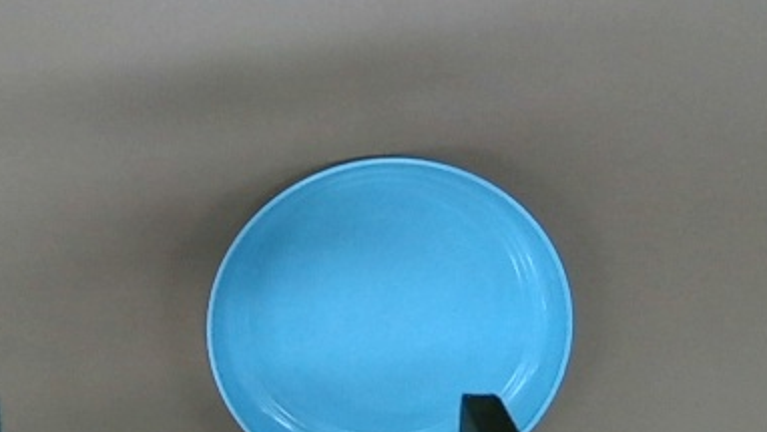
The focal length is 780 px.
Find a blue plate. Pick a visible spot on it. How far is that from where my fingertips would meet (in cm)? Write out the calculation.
Where the fingertips would meet: at (232, 411), depth ~ 16.4 cm
Blue plate: at (392, 288), depth ~ 43.4 cm
Forward = object depth - fingertip depth = 43.4 - 16.4 = 27.0 cm
Right of the fingertips ~ 7.2 cm
Down from the fingertips ~ 3.3 cm
Distance = sqrt(forward**2 + right**2 + down**2) = sqrt(27.0**2 + 7.2**2 + 3.3**2) = 28.1 cm
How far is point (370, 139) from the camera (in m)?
0.423
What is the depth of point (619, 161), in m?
0.424
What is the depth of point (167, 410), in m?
0.456
